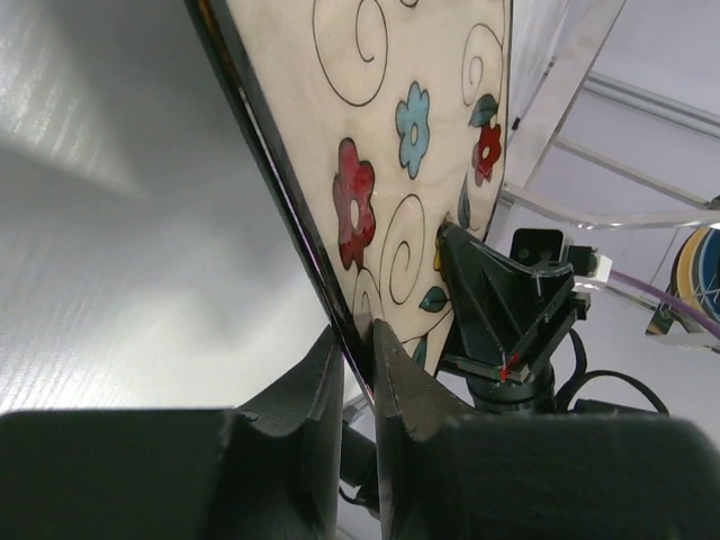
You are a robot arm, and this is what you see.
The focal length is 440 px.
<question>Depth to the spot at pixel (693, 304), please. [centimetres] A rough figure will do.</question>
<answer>~59 cm</answer>
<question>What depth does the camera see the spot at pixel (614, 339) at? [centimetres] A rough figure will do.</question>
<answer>~82 cm</answer>
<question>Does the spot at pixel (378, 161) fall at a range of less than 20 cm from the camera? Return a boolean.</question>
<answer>true</answer>
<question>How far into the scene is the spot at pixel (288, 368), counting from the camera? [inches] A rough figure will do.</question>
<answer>~4 in</answer>
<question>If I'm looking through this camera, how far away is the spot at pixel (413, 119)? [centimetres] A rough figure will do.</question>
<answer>~17 cm</answer>
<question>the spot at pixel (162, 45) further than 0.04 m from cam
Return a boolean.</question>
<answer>true</answer>
